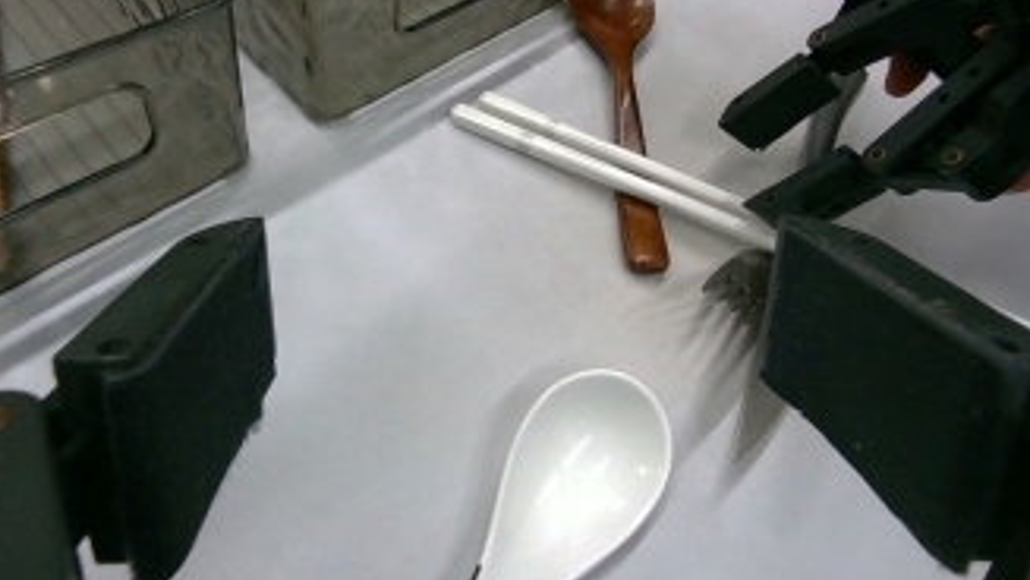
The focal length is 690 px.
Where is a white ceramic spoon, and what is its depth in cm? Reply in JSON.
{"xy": [590, 458], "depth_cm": 19.7}
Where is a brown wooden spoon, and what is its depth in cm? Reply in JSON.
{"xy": [612, 7], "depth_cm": 31.8}
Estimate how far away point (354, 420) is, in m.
0.205
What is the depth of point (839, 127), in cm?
30.6
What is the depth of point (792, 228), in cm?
9.1
